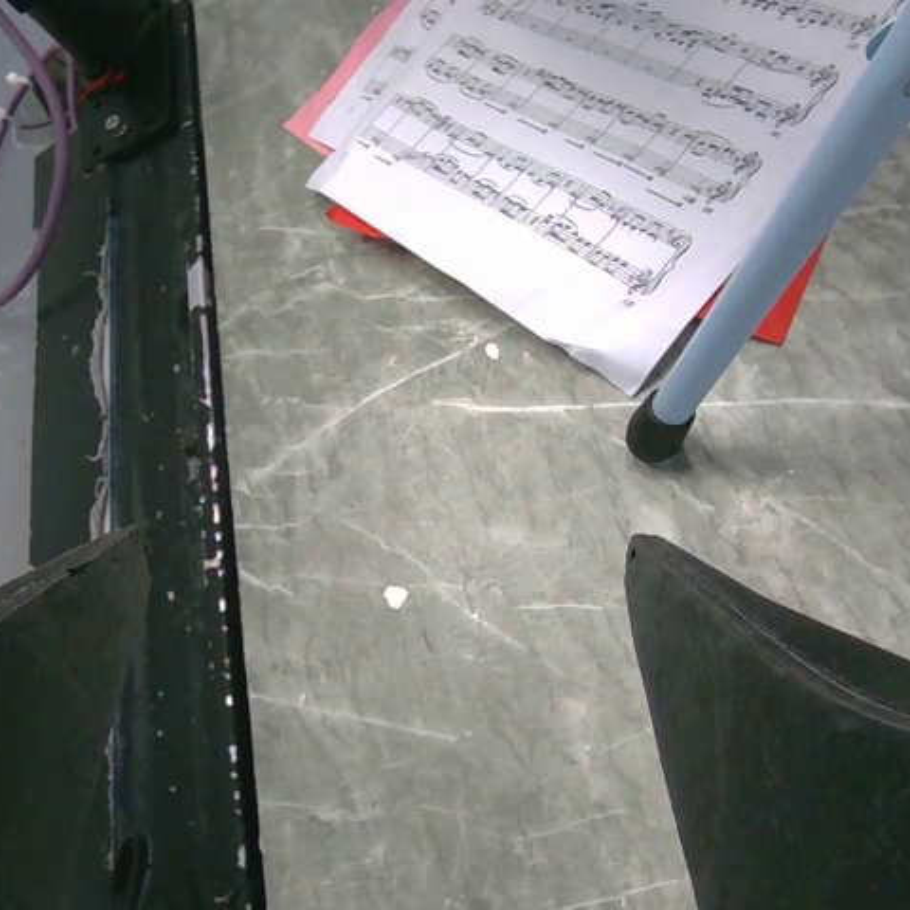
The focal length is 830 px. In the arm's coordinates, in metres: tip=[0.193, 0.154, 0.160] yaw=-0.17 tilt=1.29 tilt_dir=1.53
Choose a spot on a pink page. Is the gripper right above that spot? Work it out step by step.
Pink page: pixel (304, 118)
Where the gripper would land: (594, 664)
Offset right in the image ≈ -0.132 m
Offset up in the image ≈ 0.295 m
Image right, in the arm's axes = (cos(yaw), sin(yaw)) = (cos(-0.17), sin(-0.17)) = (0.986, -0.169)
Image up, in the arm's axes = (-sin(yaw), cos(yaw)) = (0.169, 0.986)
Move = offset right × image right + offset up × image up = -0.132 × (0.986, -0.169) + 0.295 × (0.169, 0.986) = (-0.080, 0.313) m
New position = tip + move = (0.193, 0.154) + (-0.080, 0.313) = (0.113, 0.467) m
Length of the move = √((-0.080)² + 0.313²) = 0.323 m
Lined up (within 0.02 m)? 0.323 ≥ 0.02, so no
